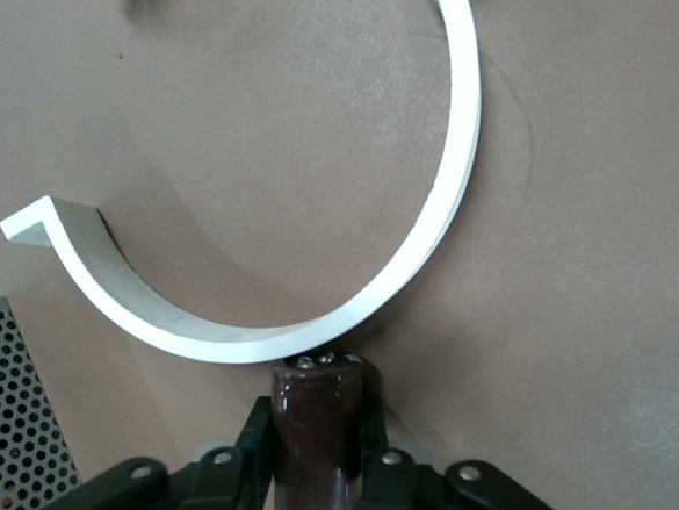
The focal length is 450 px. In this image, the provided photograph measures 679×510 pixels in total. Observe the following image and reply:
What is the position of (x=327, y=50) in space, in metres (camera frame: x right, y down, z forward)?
(-0.004, -0.070, 0.156)

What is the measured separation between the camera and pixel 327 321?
13.7cm

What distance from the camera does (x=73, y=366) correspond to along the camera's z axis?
194 mm

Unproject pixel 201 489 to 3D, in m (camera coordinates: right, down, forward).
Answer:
(-0.031, 0.053, 0.100)

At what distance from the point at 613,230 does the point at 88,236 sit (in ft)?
0.60

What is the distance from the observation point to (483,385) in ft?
0.47

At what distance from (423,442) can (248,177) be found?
0.11 meters

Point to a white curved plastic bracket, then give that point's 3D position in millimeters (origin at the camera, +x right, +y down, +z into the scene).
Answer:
(354, 300), at (5, 14, 134)

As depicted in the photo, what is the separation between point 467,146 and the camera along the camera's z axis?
0.12 metres

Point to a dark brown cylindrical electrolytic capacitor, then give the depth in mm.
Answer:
(313, 439), 134 mm

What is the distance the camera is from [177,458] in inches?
7.10

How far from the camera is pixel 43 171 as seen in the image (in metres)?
0.19

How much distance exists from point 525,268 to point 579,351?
3.0cm

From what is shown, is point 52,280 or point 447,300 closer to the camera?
point 447,300

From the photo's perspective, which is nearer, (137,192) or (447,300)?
(447,300)

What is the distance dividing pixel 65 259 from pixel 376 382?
11.9cm

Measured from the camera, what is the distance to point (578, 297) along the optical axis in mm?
136

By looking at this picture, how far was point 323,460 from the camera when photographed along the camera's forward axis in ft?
0.44

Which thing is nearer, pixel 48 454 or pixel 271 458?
pixel 271 458
